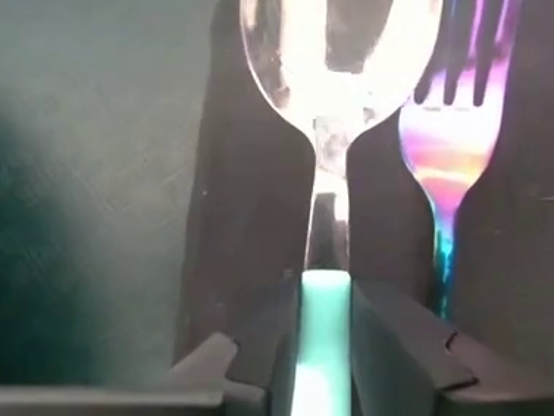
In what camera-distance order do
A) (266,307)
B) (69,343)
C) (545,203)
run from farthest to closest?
1. (69,343)
2. (545,203)
3. (266,307)

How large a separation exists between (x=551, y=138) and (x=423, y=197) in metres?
0.031

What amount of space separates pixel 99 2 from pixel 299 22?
0.055m

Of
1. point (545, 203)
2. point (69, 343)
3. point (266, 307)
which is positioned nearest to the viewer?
point (266, 307)

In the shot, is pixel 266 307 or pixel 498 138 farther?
pixel 498 138

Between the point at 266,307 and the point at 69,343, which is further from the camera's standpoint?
the point at 69,343

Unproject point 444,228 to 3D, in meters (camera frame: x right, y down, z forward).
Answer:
(0.039, 0.005, 0.108)

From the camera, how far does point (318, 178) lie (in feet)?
0.371

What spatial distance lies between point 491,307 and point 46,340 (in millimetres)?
114

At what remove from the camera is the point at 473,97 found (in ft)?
0.351

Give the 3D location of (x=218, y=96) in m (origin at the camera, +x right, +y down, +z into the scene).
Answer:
(-0.015, -0.028, 0.118)

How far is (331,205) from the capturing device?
4.44 inches

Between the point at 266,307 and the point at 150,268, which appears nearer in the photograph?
the point at 266,307

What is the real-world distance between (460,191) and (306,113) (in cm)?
3.9

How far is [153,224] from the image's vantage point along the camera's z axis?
12.1 centimetres

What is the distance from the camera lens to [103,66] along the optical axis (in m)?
0.123

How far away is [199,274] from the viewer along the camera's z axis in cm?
11.9

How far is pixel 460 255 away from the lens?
0.108 metres

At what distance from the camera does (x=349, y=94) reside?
10.3 cm

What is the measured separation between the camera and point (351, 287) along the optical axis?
9.6 centimetres

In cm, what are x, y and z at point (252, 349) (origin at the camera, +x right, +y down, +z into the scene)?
(-0.3, 2.0, 6.6)

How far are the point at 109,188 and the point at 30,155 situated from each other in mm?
25
